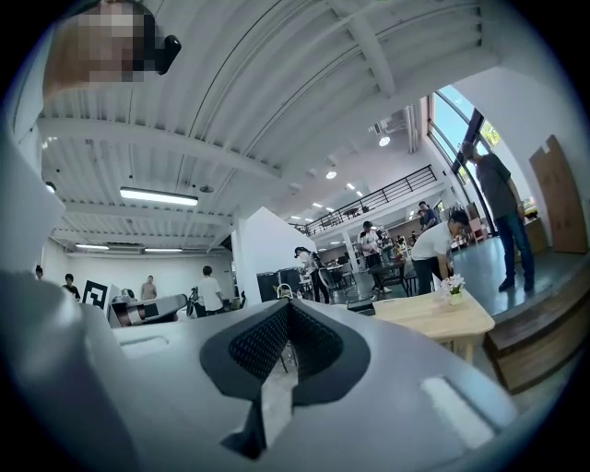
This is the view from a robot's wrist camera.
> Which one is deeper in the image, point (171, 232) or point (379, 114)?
It's point (171, 232).
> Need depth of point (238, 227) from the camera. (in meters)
Estimated at 2.99 metres.
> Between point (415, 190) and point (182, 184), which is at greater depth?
Point (415, 190) is the farther one.
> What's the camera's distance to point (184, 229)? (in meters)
Estimated at 3.31 metres.
